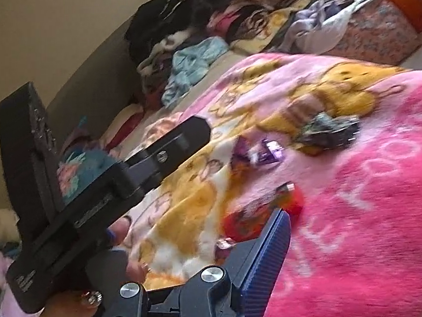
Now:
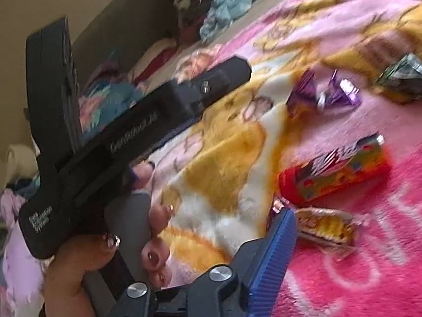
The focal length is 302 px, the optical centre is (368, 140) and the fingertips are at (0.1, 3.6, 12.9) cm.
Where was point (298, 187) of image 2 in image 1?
[236, 227]
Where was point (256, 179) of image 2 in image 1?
[209, 226]
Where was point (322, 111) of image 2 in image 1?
[256, 168]
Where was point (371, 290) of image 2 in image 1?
[286, 296]
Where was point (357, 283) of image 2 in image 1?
[276, 292]
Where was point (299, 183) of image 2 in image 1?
[236, 225]
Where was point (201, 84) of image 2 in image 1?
[157, 154]
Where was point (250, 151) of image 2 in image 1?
[205, 204]
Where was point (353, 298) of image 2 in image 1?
[273, 303]
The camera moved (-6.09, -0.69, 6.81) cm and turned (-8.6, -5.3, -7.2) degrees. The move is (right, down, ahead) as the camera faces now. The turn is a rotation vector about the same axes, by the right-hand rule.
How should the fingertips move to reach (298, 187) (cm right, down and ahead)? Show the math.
Match in image 1: (236, 227)
Lens distortion: too large to triangulate
Depth ≈ 23.1 cm
Right of the camera ≈ -5.5 cm
Down from the camera ≈ 3.7 cm
Offset = (right, down, depth) − fingertips = (-5.5, 3.7, 23.1) − (0.1, 3.6, 12.9) = (-5.6, 0.1, 10.2) cm
Between the fingers? no
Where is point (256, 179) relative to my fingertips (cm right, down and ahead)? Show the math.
Match in image 1: (209, 226)
Lens distortion: too large to triangulate
Depth ≈ 27.3 cm
Right of the camera ≈ -10.7 cm
Down from the camera ≈ 3.8 cm
Offset = (right, down, depth) − fingertips = (-10.7, 3.8, 27.3) − (0.1, 3.6, 12.9) = (-10.8, 0.2, 14.4) cm
Between the fingers? no
